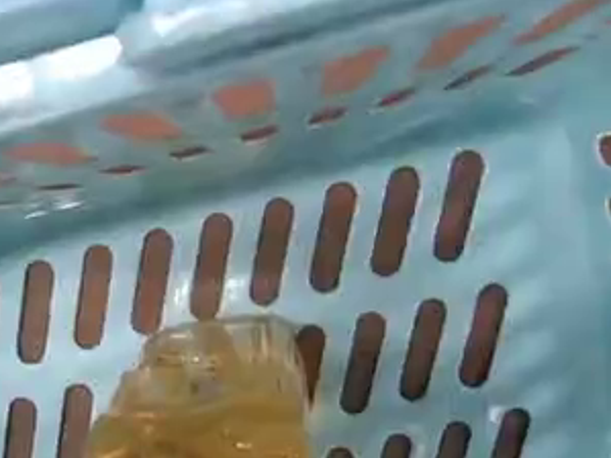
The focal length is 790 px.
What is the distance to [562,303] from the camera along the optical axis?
282 mm

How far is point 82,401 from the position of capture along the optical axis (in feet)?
0.917

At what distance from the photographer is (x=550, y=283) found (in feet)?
0.923

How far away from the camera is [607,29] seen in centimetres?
18.6

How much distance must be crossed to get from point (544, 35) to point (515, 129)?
0.107 m

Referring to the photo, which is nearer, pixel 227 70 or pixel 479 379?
pixel 227 70

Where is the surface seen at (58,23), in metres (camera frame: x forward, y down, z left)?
(0.098, -0.025, 0.030)

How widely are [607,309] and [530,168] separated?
5.5cm

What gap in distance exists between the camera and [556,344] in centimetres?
28.4

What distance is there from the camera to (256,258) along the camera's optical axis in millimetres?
278

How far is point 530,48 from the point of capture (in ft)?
0.605

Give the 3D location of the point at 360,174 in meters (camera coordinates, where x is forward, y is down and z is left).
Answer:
(0.276, -0.018, -0.018)

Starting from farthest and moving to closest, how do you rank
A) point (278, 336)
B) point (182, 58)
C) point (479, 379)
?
point (479, 379)
point (278, 336)
point (182, 58)

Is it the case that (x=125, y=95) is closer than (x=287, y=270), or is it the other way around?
(x=125, y=95)

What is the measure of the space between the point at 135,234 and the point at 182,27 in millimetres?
185

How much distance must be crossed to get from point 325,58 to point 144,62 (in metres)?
0.033

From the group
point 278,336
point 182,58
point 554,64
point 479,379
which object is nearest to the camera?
point 182,58

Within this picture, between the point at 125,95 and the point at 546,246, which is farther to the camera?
the point at 546,246

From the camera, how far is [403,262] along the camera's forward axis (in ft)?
0.918

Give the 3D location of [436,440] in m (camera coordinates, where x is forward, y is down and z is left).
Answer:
(0.289, 0.078, -0.048)

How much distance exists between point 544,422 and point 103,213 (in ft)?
0.574

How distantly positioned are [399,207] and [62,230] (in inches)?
4.61

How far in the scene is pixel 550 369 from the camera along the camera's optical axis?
28.6cm
